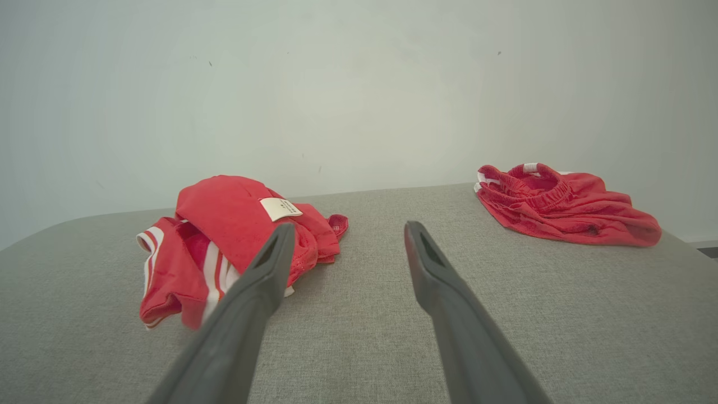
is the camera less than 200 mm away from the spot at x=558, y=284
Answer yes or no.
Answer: No
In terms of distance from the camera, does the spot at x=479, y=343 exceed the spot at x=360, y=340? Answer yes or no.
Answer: No
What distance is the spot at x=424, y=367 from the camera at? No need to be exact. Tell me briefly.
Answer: Roughly 192 mm from the viewpoint.
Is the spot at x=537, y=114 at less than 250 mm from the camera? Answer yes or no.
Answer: No
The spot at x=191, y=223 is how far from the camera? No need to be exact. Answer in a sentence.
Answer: It's roughly 225 mm from the lens.
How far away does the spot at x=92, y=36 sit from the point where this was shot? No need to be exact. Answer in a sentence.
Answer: It's roughly 537 mm from the lens.
